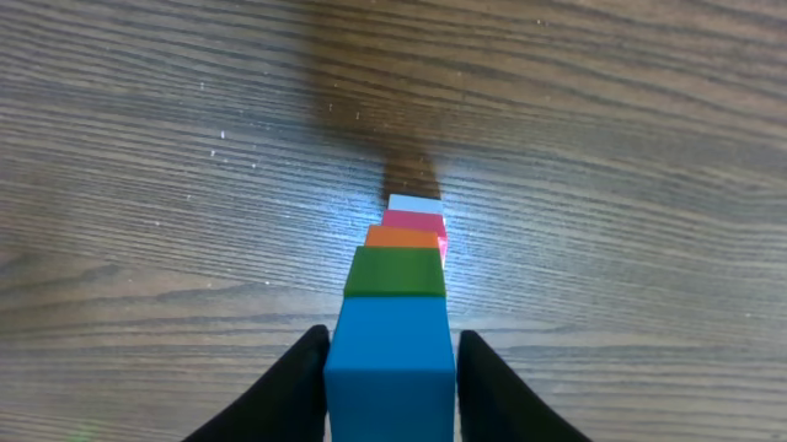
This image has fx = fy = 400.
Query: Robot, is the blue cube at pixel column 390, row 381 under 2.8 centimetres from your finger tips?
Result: Yes.
